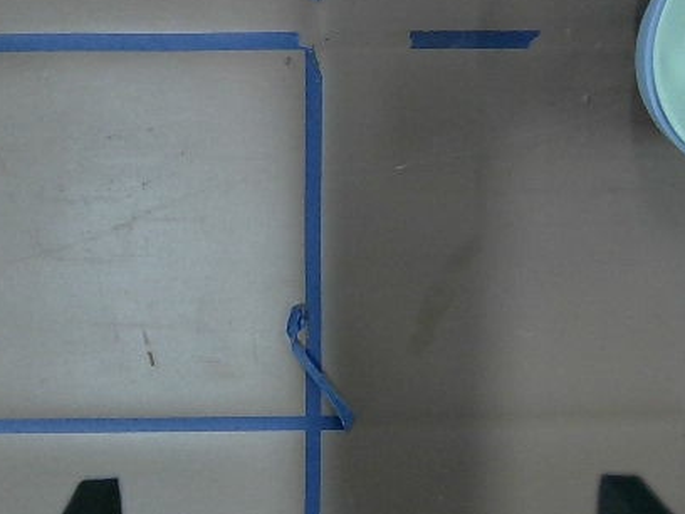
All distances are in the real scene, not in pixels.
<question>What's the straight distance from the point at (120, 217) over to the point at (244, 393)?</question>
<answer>13.6 centimeters</answer>
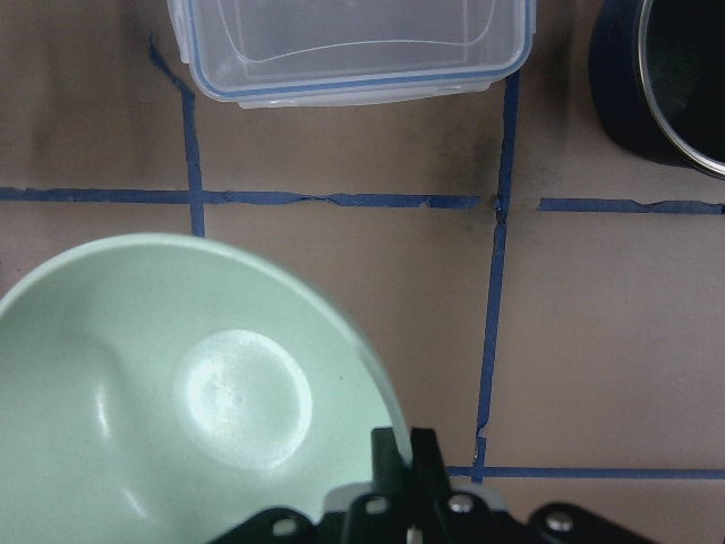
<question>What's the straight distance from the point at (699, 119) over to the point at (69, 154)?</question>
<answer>47.1 centimeters</answer>
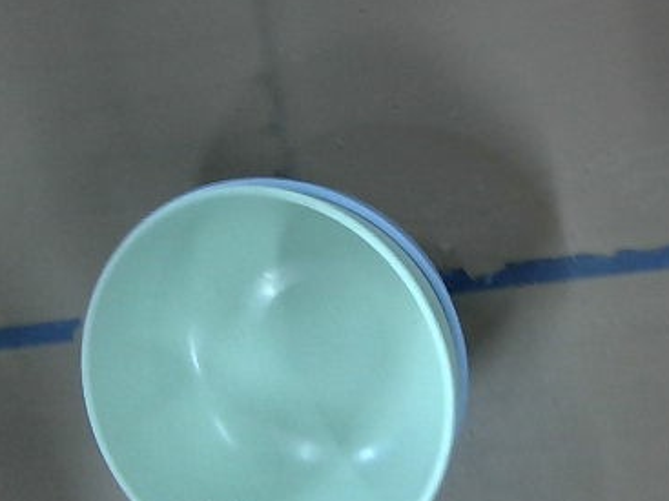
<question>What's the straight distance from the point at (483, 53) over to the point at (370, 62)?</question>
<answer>4.3 centimeters</answer>
